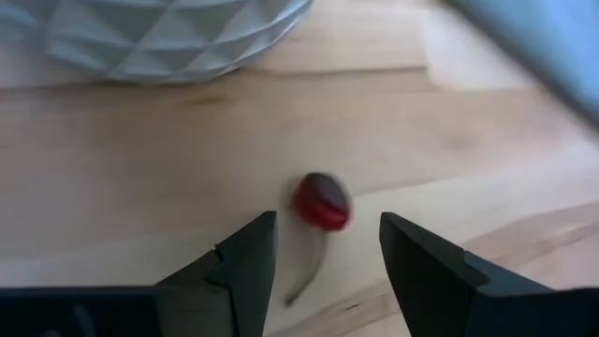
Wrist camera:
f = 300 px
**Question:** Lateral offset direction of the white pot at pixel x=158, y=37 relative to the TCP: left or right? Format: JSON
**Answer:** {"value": "left"}

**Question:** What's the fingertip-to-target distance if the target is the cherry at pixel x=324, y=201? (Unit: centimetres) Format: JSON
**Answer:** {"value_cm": 0.8}

